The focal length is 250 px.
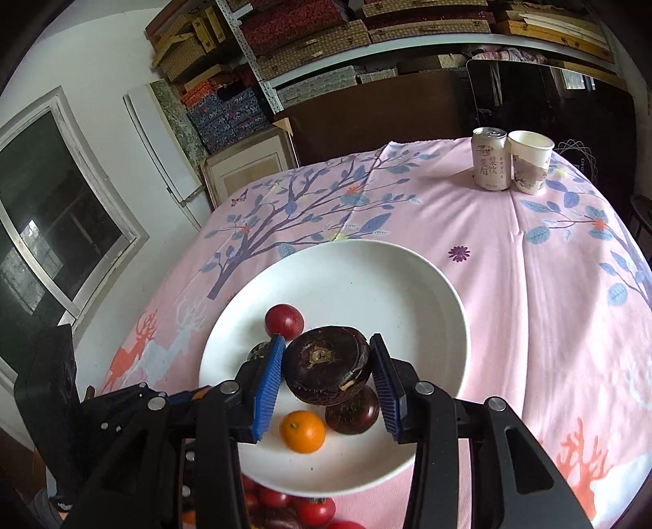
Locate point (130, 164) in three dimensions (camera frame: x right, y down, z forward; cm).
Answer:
(-108.1, -62.1, 94.8)

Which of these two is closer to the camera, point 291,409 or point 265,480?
point 265,480

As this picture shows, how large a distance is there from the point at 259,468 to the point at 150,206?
4.761ft

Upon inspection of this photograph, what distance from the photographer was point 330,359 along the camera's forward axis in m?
0.108

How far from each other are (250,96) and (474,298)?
1.433 meters

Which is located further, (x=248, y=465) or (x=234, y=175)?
(x=234, y=175)

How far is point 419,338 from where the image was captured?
0.203 meters

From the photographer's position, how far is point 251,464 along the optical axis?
152 mm

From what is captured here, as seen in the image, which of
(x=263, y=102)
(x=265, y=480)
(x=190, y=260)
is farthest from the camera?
(x=263, y=102)

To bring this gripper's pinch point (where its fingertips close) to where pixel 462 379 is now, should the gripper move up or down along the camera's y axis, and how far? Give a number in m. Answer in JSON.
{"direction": "down", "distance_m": 0.032}

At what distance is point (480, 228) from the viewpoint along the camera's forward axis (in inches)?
10.68

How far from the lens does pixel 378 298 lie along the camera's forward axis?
25.1 cm

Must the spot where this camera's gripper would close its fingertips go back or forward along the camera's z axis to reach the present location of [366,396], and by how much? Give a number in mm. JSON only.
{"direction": "forward", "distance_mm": 36}

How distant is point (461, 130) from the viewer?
2.718 ft

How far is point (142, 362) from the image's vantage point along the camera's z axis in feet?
1.057

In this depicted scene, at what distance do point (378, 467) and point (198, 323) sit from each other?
0.315 m

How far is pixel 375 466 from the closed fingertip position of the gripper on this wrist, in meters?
0.096

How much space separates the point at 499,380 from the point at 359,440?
0.398 ft

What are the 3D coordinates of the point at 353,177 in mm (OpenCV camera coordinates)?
(50, -202, 477)

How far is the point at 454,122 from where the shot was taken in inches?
32.15

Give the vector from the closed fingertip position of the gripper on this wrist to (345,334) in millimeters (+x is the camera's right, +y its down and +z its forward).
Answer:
(7, -10, -14)

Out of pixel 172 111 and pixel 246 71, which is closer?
pixel 172 111

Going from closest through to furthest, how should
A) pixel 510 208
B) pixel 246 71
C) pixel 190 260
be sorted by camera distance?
1. pixel 510 208
2. pixel 190 260
3. pixel 246 71

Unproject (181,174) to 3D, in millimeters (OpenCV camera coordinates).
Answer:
(-898, -633, 1255)

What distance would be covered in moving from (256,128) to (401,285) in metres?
1.372

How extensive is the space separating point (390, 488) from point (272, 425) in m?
0.115

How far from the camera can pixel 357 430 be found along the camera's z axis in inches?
6.07
